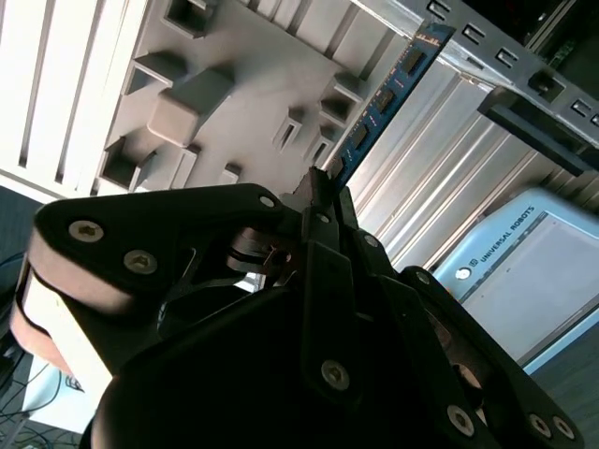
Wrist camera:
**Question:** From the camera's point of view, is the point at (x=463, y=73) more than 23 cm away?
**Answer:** yes

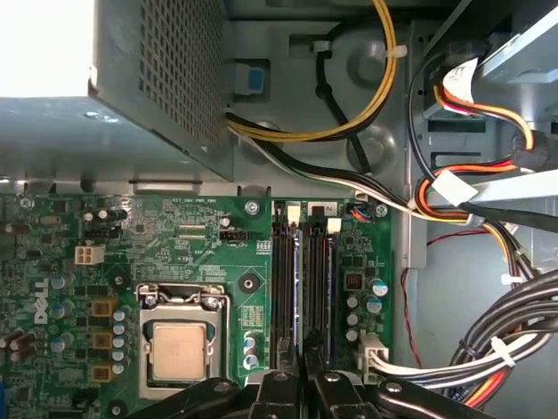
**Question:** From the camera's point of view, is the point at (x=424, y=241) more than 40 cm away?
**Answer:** no

